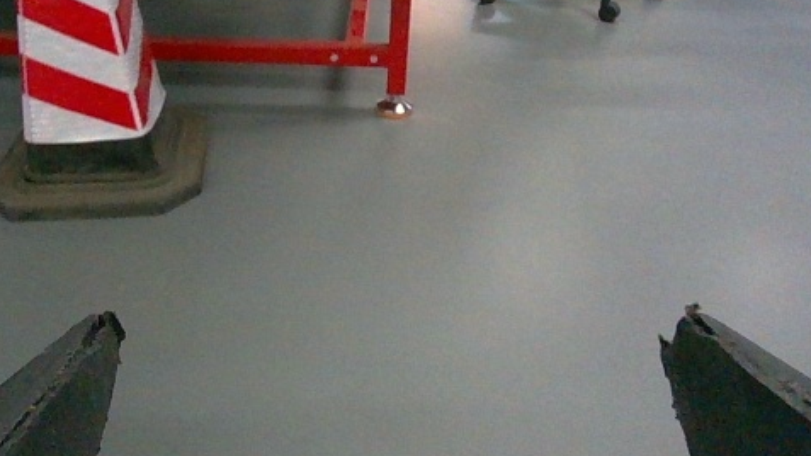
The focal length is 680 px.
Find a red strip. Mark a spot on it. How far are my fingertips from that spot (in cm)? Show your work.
Where the fingertips would meet: at (387, 335), depth ≈ 10.1 cm
Red strip: at (53, 87), depth ≈ 110.8 cm
Forward = object depth - fingertip depth = 110.8 - 10.1 = 100.7 cm
Right of the fingertips ≈ -45.2 cm
Down from the fingertips ≈ -17.5 cm
Straight-line distance = √(forward² + right² + down²) = √(100.7² + (-45.2)² + (-17.5)²) = 111.8 cm
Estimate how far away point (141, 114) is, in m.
1.152
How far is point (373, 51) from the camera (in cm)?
139.4
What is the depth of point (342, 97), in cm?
153.3
